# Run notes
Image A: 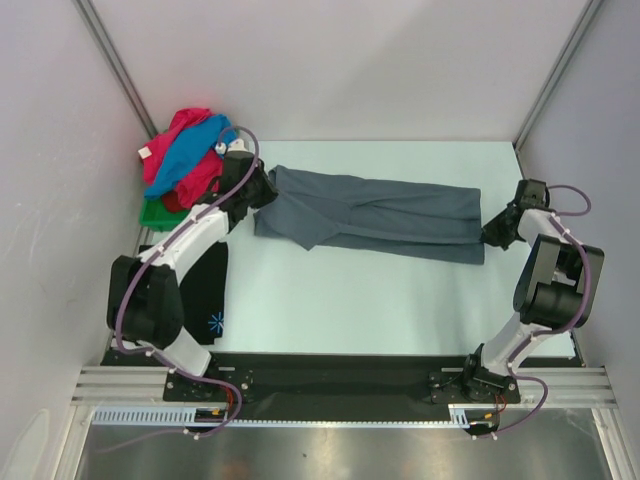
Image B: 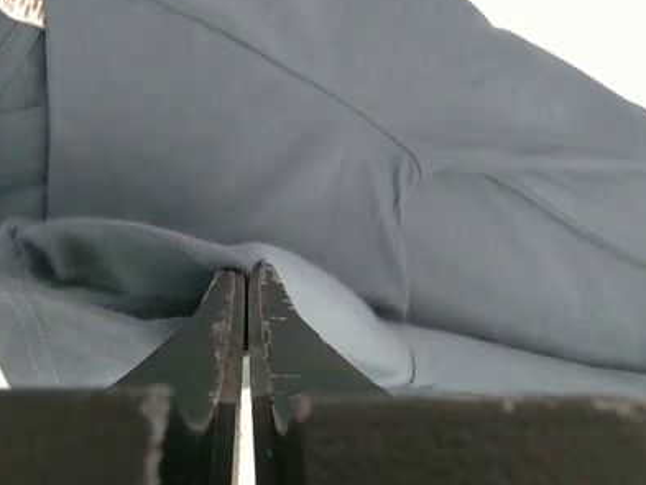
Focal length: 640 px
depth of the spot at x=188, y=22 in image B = 0.30 metres
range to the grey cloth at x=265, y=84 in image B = 0.32 metres
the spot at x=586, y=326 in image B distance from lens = 0.49 metres
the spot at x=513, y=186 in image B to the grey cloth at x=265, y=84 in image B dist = 0.19 metres
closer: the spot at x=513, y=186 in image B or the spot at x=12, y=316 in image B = The spot at x=12, y=316 in image B
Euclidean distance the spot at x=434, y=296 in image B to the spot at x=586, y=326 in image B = 0.16 metres
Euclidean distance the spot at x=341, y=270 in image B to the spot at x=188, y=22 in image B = 0.15 metres
